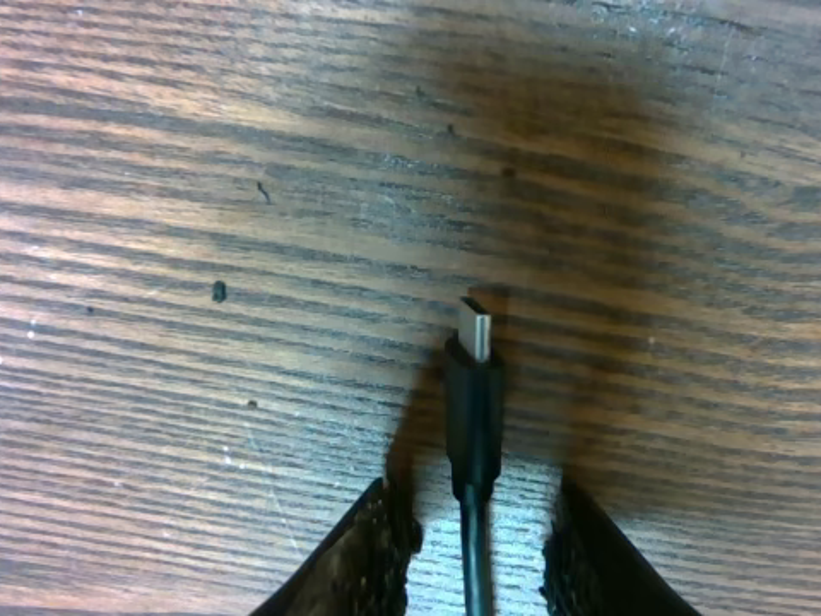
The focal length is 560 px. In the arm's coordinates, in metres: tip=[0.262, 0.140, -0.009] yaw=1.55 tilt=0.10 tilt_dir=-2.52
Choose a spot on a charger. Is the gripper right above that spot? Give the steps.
Charger: pixel (474, 430)
Where the gripper would land: (488, 504)
Error right in the image: about -0.002 m
Error up in the image: about 0.015 m
Image right, in the arm's axes = (cos(yaw), sin(yaw)) = (cos(1.55), sin(1.55)) = (0.021, 1.000)
Image up, in the arm's axes = (-sin(yaw), cos(yaw)) = (-1.000, 0.021)
Move = error right * image right + error up * image up = -0.002 * (0.021, 1.000) + 0.015 * (-1.000, 0.021) = (-0.015, -0.002) m
New position = tip + move = (0.262, 0.140) + (-0.015, -0.002) = (0.247, 0.138) m
Length of the move = sqrt((-0.015)^2 + (-0.002)^2) = 0.015 m
Lined up (within 0.02 m)? 0.015 < 0.02, so yes
